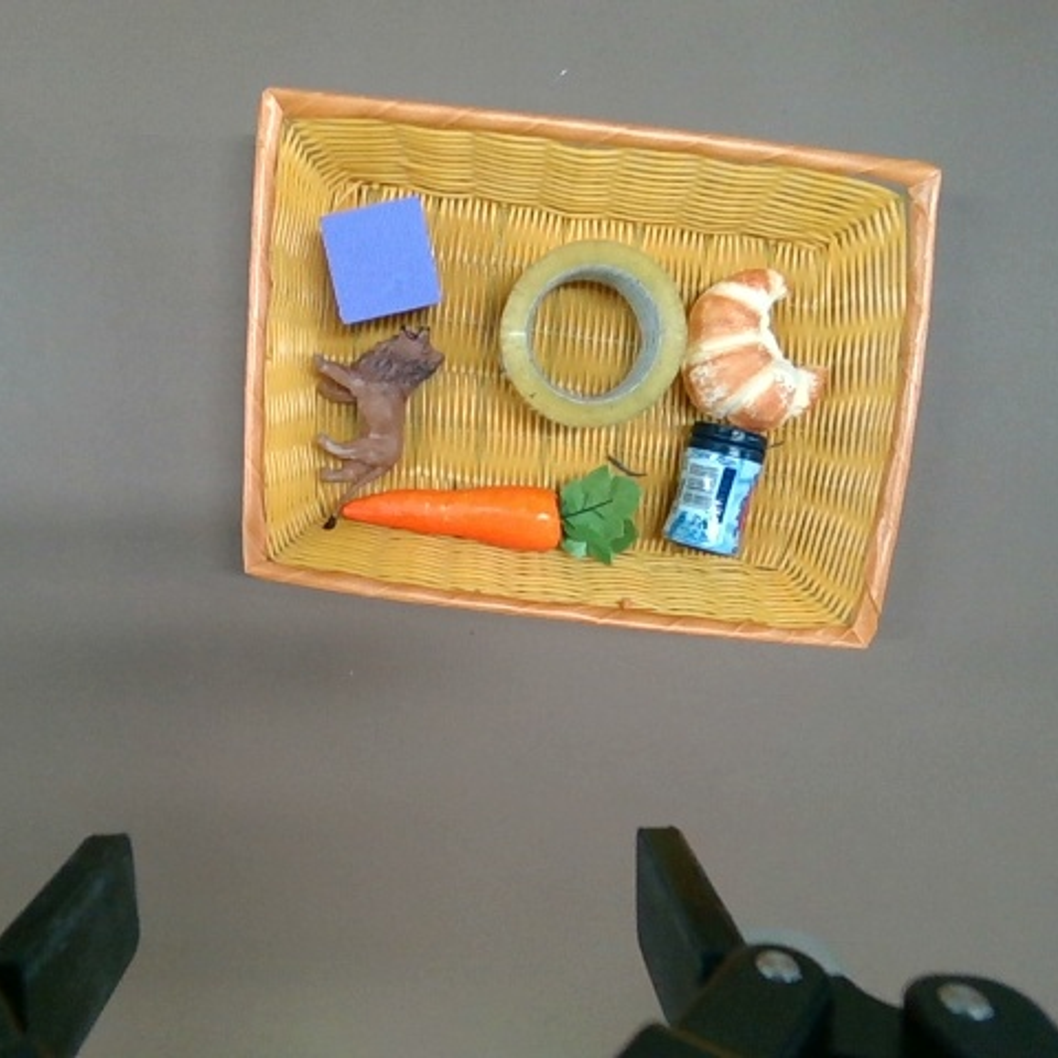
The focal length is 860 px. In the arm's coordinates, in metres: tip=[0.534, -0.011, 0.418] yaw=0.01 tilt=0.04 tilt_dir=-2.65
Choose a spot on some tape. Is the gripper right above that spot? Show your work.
Tape: at (605, 263)
Where the gripper would land: (446, 541)
Offset right in the picture ≈ 0.097 m
Offset up in the picture ≈ 0.171 m
Picture right, in the arm's axes = (cos(yaw), sin(yaw)) = (cos(0.01), sin(0.01)) = (1.000, 0.010)
Picture up, in the arm's axes = (-sin(yaw), cos(yaw)) = (-0.010, 1.000)
Move = offset right × picture right + offset up × picture up = 0.097 × (1.000, 0.010) + 0.171 × (-0.010, 1.000) = (0.095, 0.172) m
Goal = tip + move = (0.534, -0.011) + (0.095, 0.172) = (0.629, 0.161) m
Distance to move = √(0.095² + 0.172²) = 0.196 m
Lined up (within 0.02 m)? 0.196 ≥ 0.02, so no
